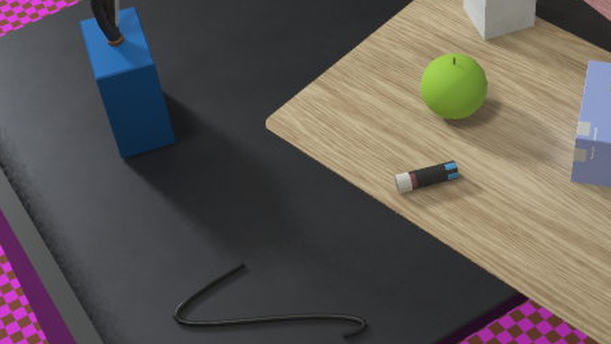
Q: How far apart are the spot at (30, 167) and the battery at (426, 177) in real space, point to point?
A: 0.47 m
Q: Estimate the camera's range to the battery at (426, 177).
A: 1.24 m
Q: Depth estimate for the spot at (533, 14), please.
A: 1.40 m
